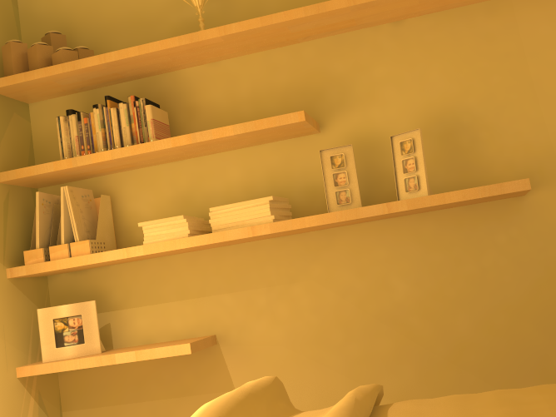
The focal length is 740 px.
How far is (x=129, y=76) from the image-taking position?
3228 mm

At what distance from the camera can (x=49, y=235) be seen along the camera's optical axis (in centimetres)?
317

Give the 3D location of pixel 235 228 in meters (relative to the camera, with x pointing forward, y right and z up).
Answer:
(2.89, -0.17, -0.08)

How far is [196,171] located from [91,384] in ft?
3.39

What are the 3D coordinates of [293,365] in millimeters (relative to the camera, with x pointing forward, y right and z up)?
(3046, 64, -642)

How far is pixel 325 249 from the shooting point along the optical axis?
3.04m

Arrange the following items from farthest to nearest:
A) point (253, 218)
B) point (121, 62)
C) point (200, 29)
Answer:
point (200, 29), point (121, 62), point (253, 218)

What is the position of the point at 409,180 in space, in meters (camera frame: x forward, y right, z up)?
(2.77, 0.49, 0.11)

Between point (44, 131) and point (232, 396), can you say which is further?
point (44, 131)

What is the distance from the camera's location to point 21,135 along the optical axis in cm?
332

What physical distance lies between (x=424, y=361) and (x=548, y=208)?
2.52 ft

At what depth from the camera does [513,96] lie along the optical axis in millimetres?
2887

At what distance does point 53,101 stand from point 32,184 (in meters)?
0.41

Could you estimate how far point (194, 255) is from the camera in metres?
3.18

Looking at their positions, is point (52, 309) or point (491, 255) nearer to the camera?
point (491, 255)

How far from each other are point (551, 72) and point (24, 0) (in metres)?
2.39

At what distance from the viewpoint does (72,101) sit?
11.0 feet

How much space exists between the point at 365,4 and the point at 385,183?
72cm

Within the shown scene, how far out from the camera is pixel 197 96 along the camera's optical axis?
3.22 meters

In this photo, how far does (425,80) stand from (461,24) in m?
0.27

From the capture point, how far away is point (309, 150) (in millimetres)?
3082

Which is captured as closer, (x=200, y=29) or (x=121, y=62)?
(x=121, y=62)

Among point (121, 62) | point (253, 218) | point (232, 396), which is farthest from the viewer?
point (121, 62)
